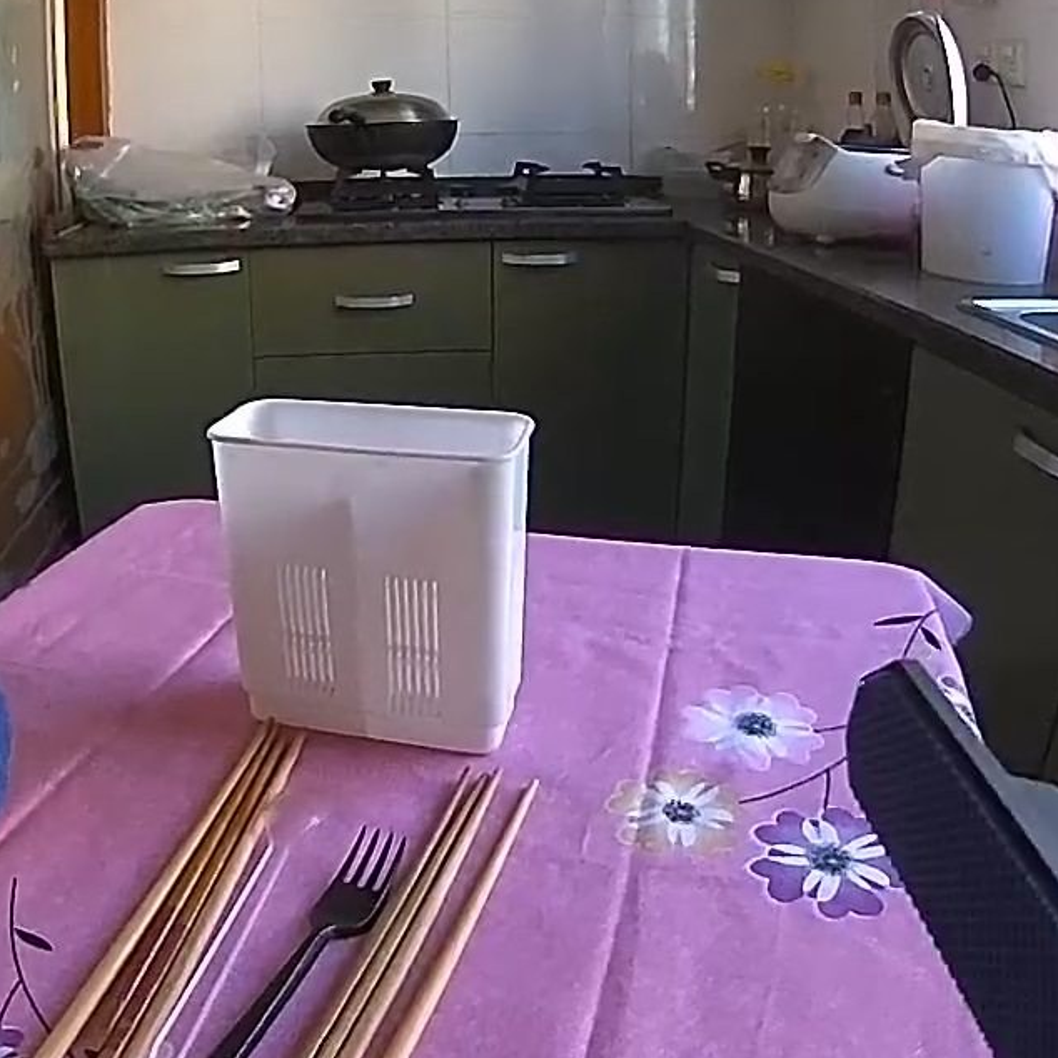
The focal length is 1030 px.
**Question:** Planning a pinch grasp: is the white box located at 372,528 narrower than the 3 in finger gap?
**Answer:** No.

**Question:** Please determine how far apart the white box located at 372,528 and the black fork located at 354,896 are. Tell me briefly.
**Answer:** Close to 6.4 in.

**Question:** between the black fork located at 354,896 and the white box located at 372,528 which is further from camera
Answer in a sentence.
**Answer:** I'd go with the white box.

